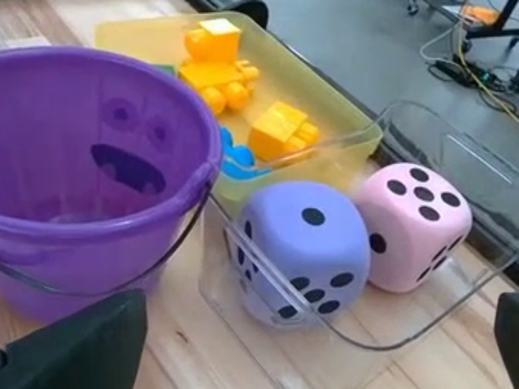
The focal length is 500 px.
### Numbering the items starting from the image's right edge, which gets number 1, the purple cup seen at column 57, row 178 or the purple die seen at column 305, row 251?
the purple die

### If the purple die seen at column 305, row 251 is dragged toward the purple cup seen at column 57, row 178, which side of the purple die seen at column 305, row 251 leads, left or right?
left

